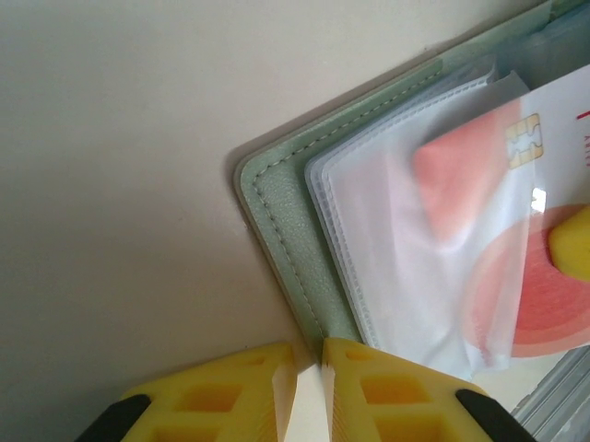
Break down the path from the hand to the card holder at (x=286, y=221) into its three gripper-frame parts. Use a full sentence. Expressed in the hand's own frame, the displacement to the card holder at (x=286, y=221) is 4 mm left, 39 mm up and 0 mm back.
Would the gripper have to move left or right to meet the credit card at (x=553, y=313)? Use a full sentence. Measured against the claw, the credit card at (x=553, y=313) lies right.
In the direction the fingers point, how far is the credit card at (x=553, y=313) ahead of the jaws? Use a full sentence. Measured along the approach axis, the fingertips are short of the credit card at (x=553, y=313) by 21 mm.
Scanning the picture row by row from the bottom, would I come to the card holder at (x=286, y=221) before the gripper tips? No.
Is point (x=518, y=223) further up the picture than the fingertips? Yes.
